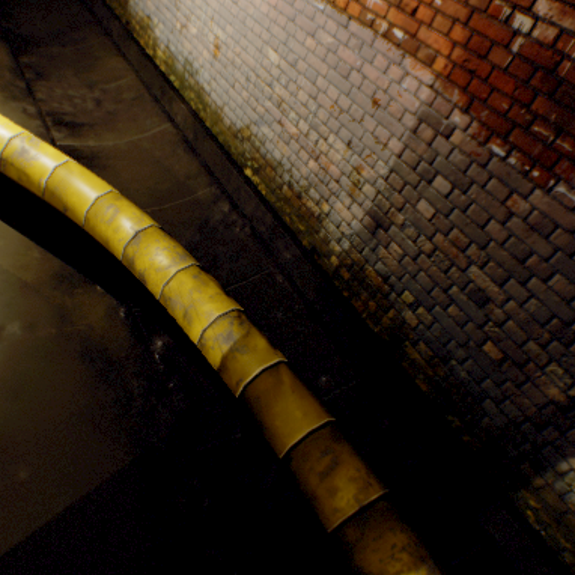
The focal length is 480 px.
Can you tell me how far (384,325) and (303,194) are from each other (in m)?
1.36

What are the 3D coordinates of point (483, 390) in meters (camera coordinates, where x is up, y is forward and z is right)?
(-0.64, 3.17, 1.20)

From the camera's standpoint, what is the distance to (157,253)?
11.3 ft

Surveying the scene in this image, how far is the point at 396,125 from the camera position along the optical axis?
347 centimetres

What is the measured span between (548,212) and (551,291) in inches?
16.6

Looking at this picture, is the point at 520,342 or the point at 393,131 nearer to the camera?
the point at 520,342

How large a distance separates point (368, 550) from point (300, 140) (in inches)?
124

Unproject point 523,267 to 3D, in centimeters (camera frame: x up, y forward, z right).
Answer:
(11, 292, 131)

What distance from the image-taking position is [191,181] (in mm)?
5015

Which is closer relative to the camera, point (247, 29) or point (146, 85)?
point (247, 29)

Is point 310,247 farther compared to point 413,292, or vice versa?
point 310,247

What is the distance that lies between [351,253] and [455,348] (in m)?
1.08

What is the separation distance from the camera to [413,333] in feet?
11.6

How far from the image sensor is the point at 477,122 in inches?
119

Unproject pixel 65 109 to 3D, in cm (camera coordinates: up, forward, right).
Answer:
(215, 556, -269)

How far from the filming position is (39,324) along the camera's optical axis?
3.38 meters

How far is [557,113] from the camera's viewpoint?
270 cm

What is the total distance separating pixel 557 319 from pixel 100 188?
3205 mm

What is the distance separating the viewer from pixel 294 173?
14.2 feet

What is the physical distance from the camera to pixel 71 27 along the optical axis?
7.11 metres

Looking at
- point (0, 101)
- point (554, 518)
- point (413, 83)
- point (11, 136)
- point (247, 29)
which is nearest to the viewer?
point (554, 518)

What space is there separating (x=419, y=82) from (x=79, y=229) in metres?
3.08

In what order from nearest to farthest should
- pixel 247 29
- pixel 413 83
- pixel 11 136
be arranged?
pixel 413 83 < pixel 11 136 < pixel 247 29
